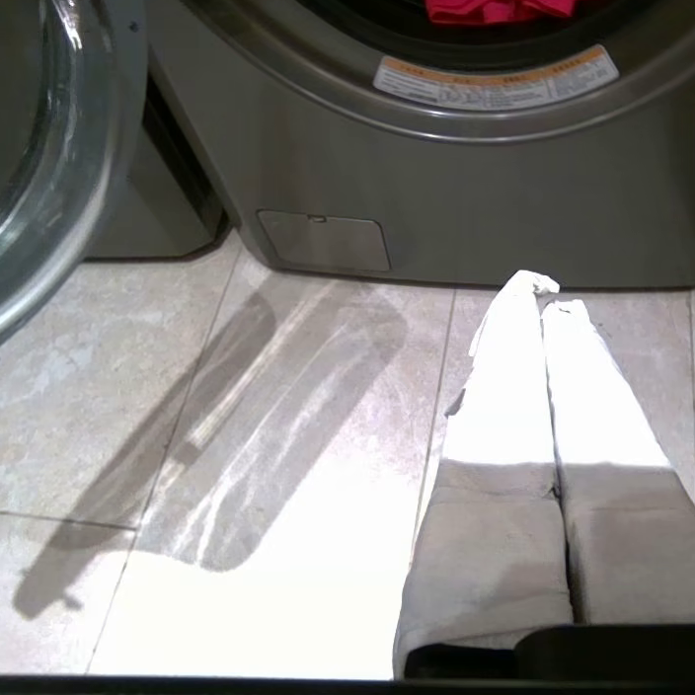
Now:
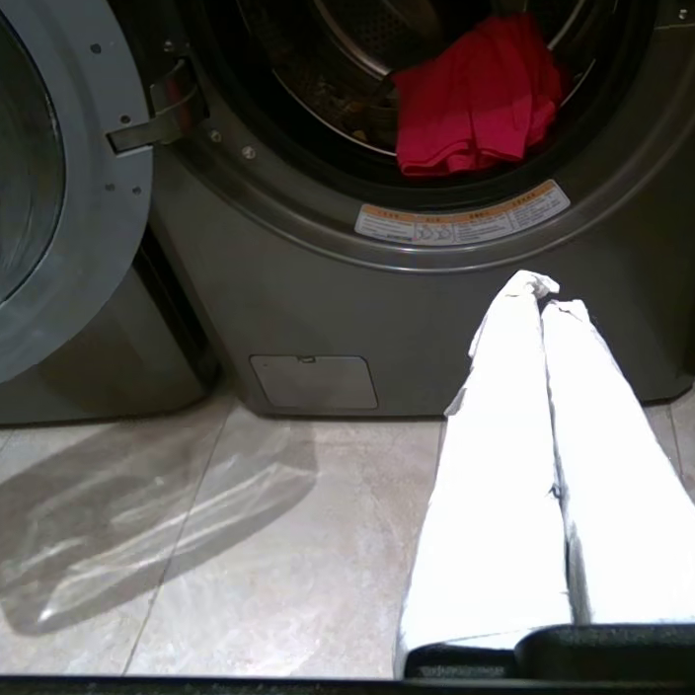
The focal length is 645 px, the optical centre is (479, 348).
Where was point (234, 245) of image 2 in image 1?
[239, 93]
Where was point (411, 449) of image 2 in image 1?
[422, 316]
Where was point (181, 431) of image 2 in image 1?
[188, 278]
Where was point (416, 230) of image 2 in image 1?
[441, 90]
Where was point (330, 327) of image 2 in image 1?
[343, 188]
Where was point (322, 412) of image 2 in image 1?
[332, 270]
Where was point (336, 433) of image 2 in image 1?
[346, 293]
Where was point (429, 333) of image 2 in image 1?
[449, 203]
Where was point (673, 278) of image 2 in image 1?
out of view
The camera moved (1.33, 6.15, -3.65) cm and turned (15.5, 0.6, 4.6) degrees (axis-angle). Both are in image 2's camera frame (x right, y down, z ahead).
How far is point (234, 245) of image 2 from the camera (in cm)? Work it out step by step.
Match in image 1: (239, 93)
Lens distortion: small
Corrected for the turn = (239, 93) rotated by (-15.5, -0.6, -4.6) degrees = (234, 297)
Parallax in y = 297 - 245 = 52 px
Pixels from centre = 297 - 348 = -51 px
Depth = (focal length * move down - pixels from centre * move ahead) / parallax = (645 * 6.15 - (-51) * (-3.65)) / 52 = (3966.75 - 186.15) / 52 = 3780.6 / 52 = 72.7 cm
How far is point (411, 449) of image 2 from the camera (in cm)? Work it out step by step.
Match in image 1: (422, 316)
Lens distortion: small
Corrected for the turn = (422, 316) rotated by (-15.5, -0.6, -4.6) degrees = (418, 498)
Parallax in y = 498 - 449 = 49 px
Pixels from centre = 498 - 348 = 150 px
Depth = (focal length * move down - pixels from centre * move ahead) / parallax = (645 * 6.15 - 150 * (-3.65)) / 49 = (3966.75 - (-547.5)) / 49 = 4514.25 / 49 = 92.1 cm
